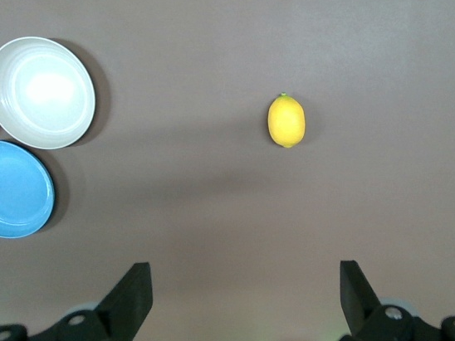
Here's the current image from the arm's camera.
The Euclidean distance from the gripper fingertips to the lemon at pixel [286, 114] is 373 millimetres.
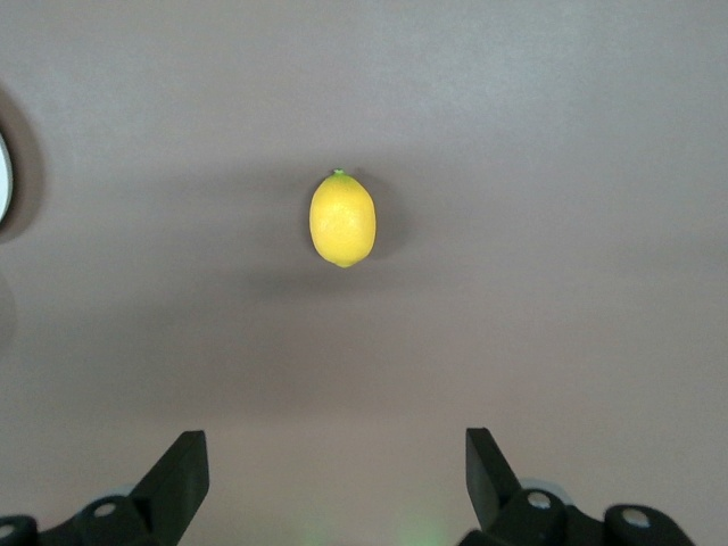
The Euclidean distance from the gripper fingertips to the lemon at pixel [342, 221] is 251 millimetres.
